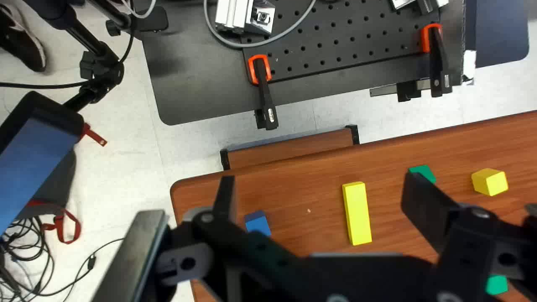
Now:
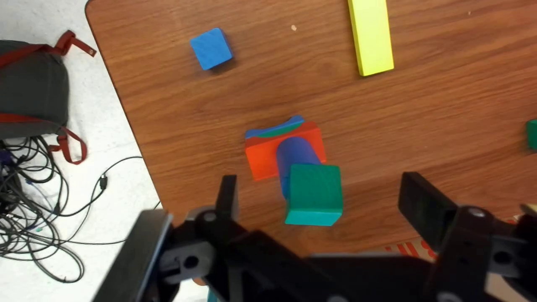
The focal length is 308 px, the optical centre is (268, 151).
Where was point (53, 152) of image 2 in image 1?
[46, 231]
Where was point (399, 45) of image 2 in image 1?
[374, 224]
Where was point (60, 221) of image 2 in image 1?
[37, 300]
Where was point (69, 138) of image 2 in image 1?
[65, 217]
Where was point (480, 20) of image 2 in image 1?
hidden
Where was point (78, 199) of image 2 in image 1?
[61, 279]
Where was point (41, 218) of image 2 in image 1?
[18, 297]
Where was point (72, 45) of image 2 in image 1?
[85, 135]
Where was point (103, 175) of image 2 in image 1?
[92, 255]
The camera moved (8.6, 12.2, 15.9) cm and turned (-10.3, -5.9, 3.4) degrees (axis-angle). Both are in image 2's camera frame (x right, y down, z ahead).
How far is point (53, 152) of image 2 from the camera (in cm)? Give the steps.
In image 1: (46, 231)
Lens distortion: small
With the camera's turn undone = (46, 231) rotated by (10.3, 5.9, -3.4) degrees = (100, 182)
Parallax in x = 100 − 53 = 47 px
Pixels from centre = 100 − 268 = -168 px
Depth = (focal length × move right − pixels from centre × move ahead) / parallax = (308 × 8.6 − (-168) × 15.9) / 47 = (2648.8 − (-2671.2)) / 47 = 5320 / 47 = 113.2 cm
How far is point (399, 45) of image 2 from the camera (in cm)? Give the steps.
In image 1: (374, 224)
Lens distortion: small
With the camera's turn undone = (374, 224) rotated by (10.3, 5.9, -3.4) degrees = (410, 162)
Parallax in y = 162 − 45 = 117 px
Pixels from centre = 162 − 151 = 11 px
Depth = (focal length × move down − pixels from centre × move ahead) / parallax = (308 × 12.2 − 11 × 15.9) / 117 = (3757.6 − 174.9) / 117 = 3582.7 / 117 = 30.6 cm
